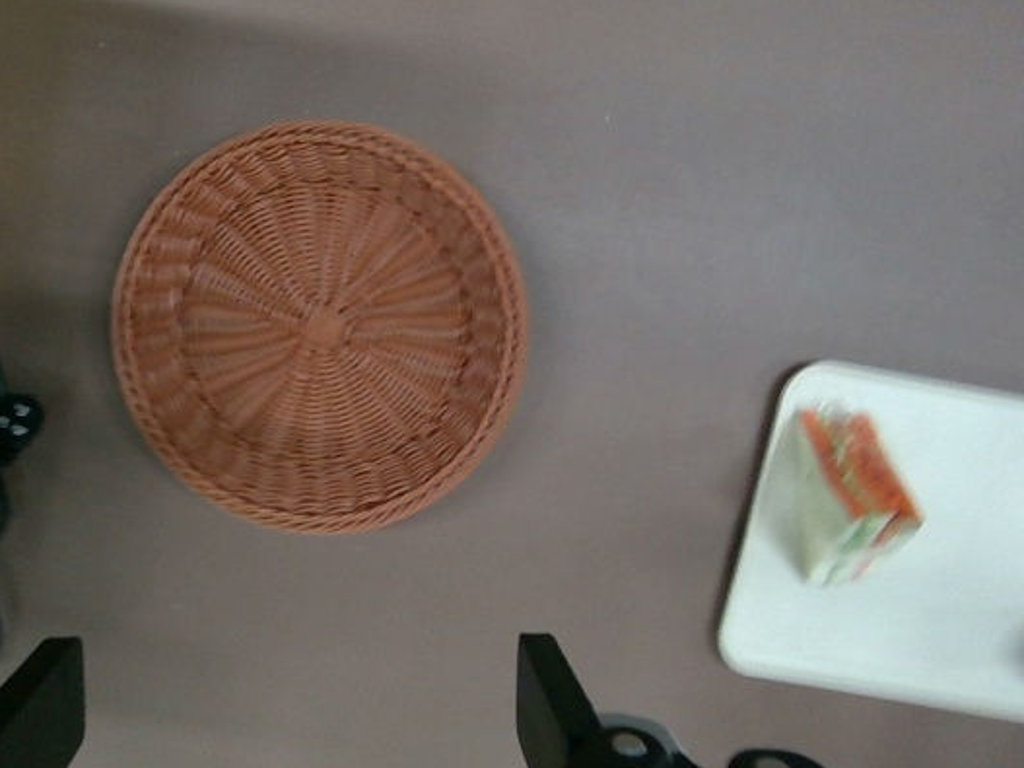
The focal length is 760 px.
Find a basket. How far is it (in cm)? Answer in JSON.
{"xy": [321, 314], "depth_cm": 56.1}
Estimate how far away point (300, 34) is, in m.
0.55
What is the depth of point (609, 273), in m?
0.58
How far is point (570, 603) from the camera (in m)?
0.61
